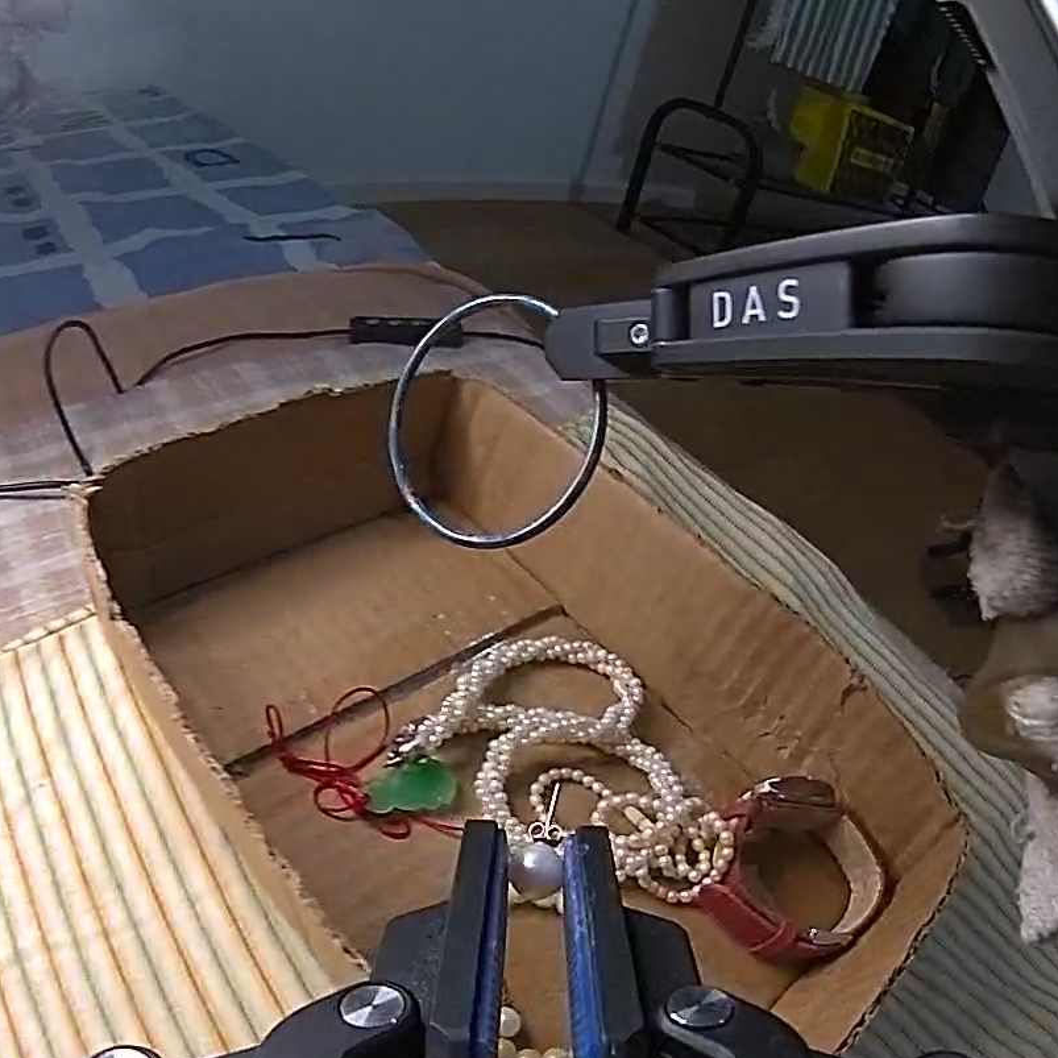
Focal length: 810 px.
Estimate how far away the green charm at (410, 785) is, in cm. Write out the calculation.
Real size ≈ 2.7 cm
Edges: (368, 785), (456, 785)
Size in the image = 456 - 368 = 88 px
Depth = focal length · real size / size in the image = 810 · 2.7 / 88 = 24.9 cm
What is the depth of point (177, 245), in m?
0.546
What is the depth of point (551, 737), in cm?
26.1
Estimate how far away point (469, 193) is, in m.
1.717
